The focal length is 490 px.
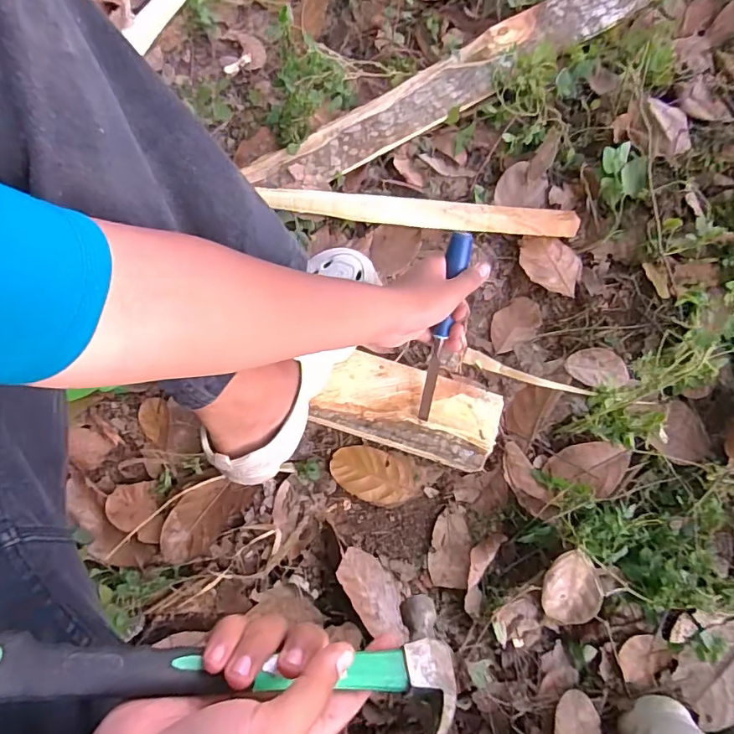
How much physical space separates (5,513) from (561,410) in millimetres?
562

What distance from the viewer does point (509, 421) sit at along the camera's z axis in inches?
24.28

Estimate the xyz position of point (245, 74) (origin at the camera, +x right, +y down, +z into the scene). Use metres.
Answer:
(-0.195, -0.470, 0.785)

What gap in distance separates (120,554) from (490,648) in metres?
0.433

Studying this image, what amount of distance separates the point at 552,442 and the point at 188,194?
1.596 feet

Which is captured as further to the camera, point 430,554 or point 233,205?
point 430,554

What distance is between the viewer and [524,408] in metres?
0.613

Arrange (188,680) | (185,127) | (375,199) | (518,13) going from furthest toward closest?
(518,13)
(375,199)
(185,127)
(188,680)

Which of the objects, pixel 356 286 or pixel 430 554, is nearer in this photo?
pixel 356 286

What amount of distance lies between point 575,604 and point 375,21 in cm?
90.0

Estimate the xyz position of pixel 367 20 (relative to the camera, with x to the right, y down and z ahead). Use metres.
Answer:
(0.001, -0.576, 0.811)

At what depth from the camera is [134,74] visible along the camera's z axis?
12.47 inches

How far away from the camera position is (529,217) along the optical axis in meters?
0.680

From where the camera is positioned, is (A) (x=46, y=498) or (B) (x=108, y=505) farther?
(B) (x=108, y=505)

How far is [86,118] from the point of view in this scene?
273mm

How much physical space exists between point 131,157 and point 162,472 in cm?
41.0

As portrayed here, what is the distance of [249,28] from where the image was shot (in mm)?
815

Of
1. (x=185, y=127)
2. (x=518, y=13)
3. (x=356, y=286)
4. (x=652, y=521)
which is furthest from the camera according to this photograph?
(x=518, y=13)

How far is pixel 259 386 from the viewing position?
1.517ft

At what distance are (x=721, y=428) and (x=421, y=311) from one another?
0.421 meters

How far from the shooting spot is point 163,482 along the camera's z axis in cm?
59.9

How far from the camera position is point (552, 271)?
25.87 inches

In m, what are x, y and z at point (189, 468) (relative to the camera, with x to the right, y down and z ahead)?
(-0.222, 0.127, 0.611)
